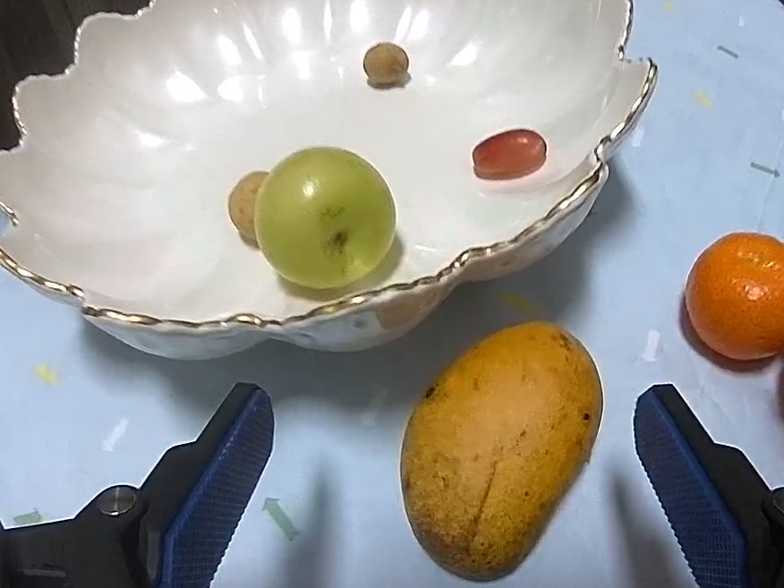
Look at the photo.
**If this photo were flipped vertically, top to bottom, would the red oblong fruit at [510, 155] be on the right or left side of the green apple?**
Right.

**If this photo were rotated 90 degrees counterclockwise, would the green apple end up above or below the red oblong fruit at [510, 155]?**
Below.

**Viewed in portrait after a clockwise quarter-turn, does the white scalloped bowl at [242, 65] lie toward the bottom or top?**
Top.

